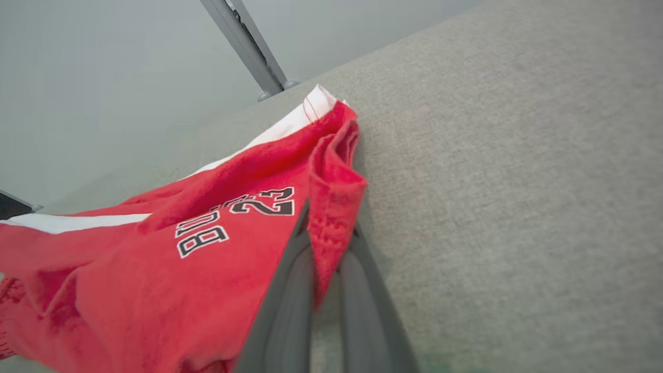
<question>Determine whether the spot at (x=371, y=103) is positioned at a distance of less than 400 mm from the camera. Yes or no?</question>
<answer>Yes</answer>
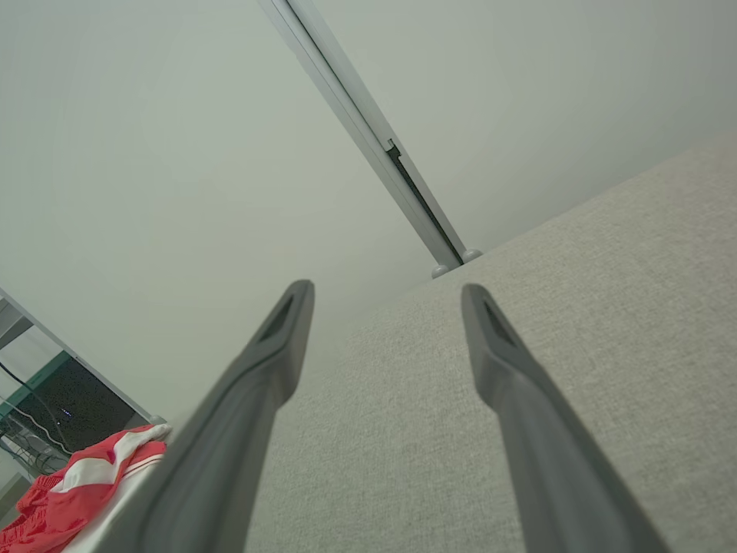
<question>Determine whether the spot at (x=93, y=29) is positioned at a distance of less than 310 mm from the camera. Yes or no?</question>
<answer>No</answer>
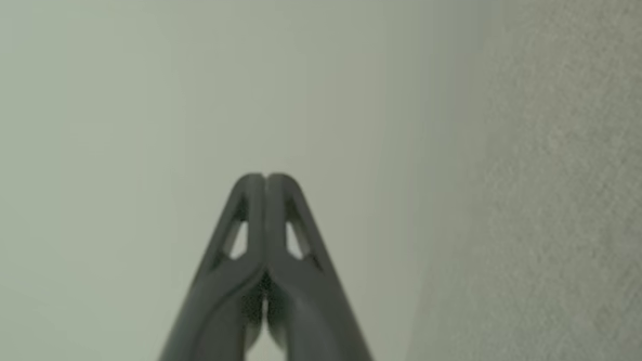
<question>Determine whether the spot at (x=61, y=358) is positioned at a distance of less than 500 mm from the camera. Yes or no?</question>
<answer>No</answer>
